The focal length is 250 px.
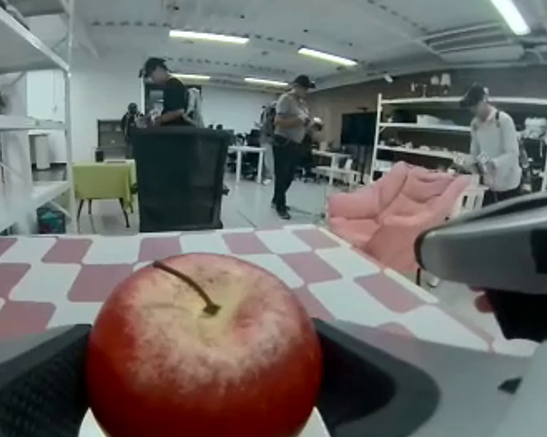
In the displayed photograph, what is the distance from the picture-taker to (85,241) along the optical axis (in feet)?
1.057

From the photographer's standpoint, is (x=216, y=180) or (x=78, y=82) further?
(x=78, y=82)

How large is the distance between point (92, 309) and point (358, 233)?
5.192ft

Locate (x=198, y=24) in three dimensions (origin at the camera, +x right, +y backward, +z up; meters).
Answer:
(-1.063, -3.387, 3.263)

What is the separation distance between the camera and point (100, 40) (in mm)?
3066

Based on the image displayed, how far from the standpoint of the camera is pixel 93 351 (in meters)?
0.052

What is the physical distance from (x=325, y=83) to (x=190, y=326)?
6532 millimetres

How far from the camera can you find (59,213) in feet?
4.913

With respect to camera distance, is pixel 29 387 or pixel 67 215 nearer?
pixel 29 387

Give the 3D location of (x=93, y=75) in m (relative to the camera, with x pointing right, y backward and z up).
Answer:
(-3.168, -3.418, 2.712)

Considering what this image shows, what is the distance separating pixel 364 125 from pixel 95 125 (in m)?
5.497

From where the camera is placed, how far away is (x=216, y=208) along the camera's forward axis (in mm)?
1373

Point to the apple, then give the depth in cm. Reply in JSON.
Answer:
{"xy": [200, 364], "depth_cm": 4.9}

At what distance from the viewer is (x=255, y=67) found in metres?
5.136

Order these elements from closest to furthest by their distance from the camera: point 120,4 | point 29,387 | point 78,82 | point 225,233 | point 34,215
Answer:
point 29,387, point 225,233, point 34,215, point 120,4, point 78,82

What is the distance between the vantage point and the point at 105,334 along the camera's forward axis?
5.2cm

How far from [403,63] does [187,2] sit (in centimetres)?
437.4

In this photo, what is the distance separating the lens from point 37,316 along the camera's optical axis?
164 millimetres
